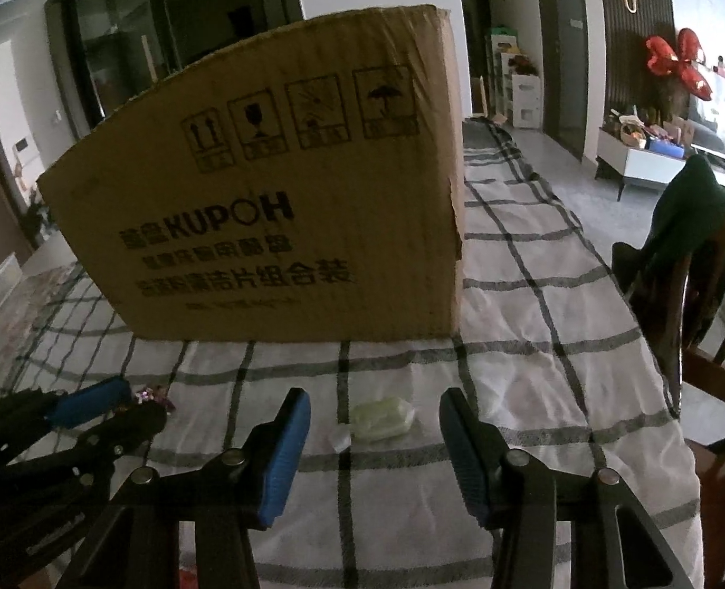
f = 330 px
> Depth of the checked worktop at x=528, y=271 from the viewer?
7.5 in
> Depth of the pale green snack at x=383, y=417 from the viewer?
5.4 in
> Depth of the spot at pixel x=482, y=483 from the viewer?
2.6 in
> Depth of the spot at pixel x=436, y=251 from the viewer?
4.9 in
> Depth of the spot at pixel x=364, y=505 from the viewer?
4.4 in
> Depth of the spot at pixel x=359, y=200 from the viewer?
4.4 in
